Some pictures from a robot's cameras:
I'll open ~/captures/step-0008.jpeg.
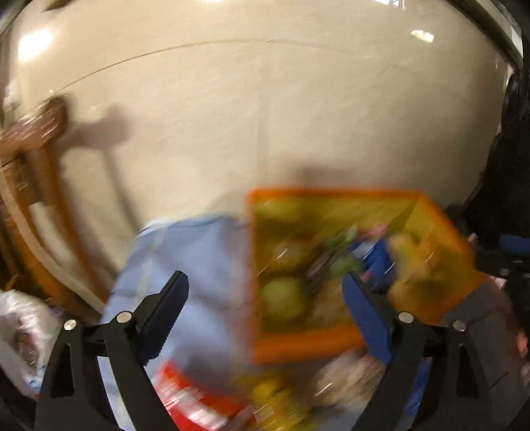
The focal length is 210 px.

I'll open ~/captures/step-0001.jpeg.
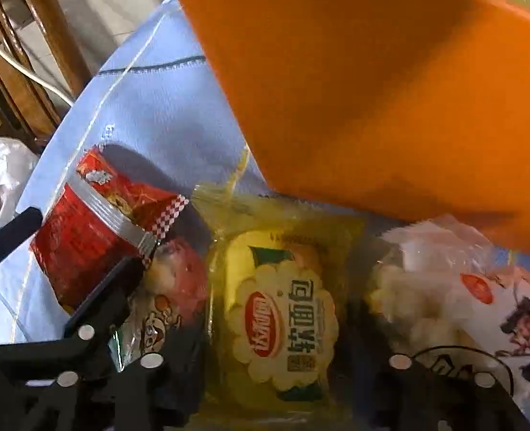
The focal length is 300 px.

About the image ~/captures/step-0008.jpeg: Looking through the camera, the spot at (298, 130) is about 12 inches away.
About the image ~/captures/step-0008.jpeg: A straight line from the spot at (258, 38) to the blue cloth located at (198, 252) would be 13 inches long.
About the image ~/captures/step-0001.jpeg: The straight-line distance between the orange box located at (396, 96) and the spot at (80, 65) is 14 inches.
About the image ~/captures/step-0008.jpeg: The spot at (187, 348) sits 9 inches from the camera.
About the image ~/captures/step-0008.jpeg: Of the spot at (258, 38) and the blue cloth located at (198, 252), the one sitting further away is the blue cloth located at (198, 252).
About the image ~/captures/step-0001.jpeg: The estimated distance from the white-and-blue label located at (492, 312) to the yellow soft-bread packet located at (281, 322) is 3 inches.
